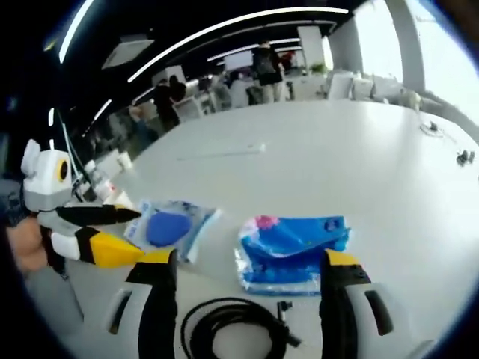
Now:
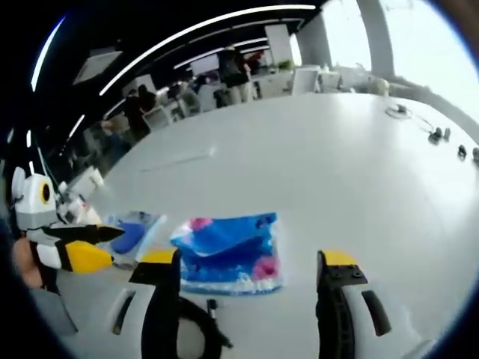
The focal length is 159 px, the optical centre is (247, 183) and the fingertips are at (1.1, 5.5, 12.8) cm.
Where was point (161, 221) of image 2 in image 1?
[216, 216]
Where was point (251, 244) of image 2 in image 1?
[326, 246]
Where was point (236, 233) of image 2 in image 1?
[307, 234]
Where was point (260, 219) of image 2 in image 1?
[327, 222]
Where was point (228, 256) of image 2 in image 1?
[300, 256]
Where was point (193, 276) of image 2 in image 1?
[259, 277]
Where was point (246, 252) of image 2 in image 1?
[317, 253]
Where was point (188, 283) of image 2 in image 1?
[254, 284]
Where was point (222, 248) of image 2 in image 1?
[300, 249]
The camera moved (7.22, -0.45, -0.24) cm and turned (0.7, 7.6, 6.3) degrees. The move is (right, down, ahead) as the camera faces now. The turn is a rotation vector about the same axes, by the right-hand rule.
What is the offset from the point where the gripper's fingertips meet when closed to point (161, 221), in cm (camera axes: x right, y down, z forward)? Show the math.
Same point in image 1: (216, 216)
Lens distortion: too large to triangulate
Estimated depth ≈ 24.1 cm
Right of the camera ≈ -14.9 cm
Down from the camera ≈ 6.7 cm
From the fingertips = (right, down, depth) − fingertips = (-14.9, 6.7, 24.1) − (1.1, 5.5, 12.8) = (-16.0, 1.2, 11.3) cm
Between the fingers? no
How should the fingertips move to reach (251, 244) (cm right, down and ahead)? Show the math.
Same point in image 1: (326, 246)
Lens distortion: too large to triangulate
Estimated depth ≈ 16.4 cm
Right of the camera ≈ 0.4 cm
Down from the camera ≈ 6.7 cm
From the fingertips = (right, down, depth) − fingertips = (0.4, 6.7, 16.4) − (1.1, 5.5, 12.8) = (-0.7, 1.2, 3.6) cm
Between the fingers? no
